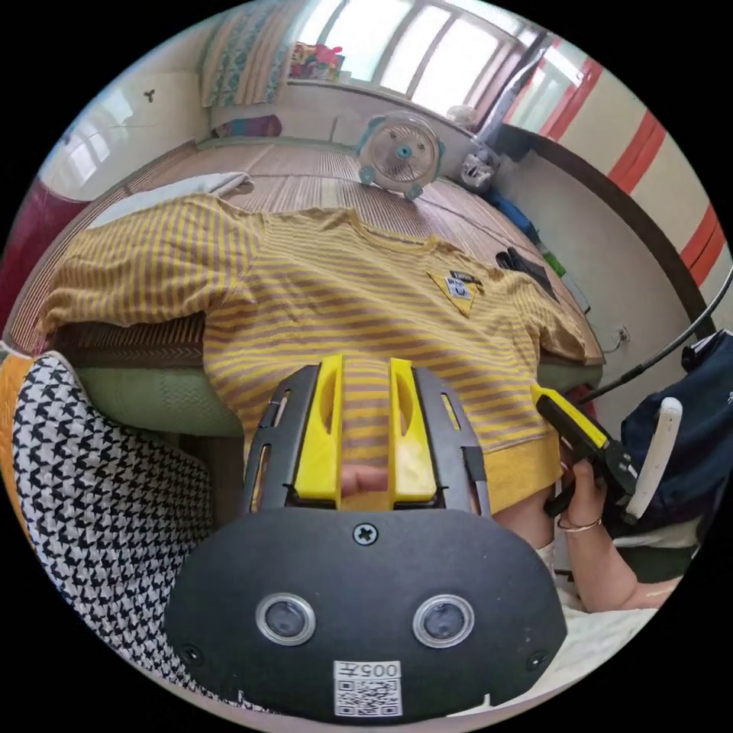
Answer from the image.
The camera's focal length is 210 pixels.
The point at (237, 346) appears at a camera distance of 9.6 inches.
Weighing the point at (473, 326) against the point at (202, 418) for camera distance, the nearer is the point at (202, 418).
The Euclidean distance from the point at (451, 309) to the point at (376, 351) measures 8.8 inches.
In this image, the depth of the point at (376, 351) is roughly 11.4 inches.
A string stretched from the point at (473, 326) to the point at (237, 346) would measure 16.2 inches.
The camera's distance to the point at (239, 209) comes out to 11.8 inches.
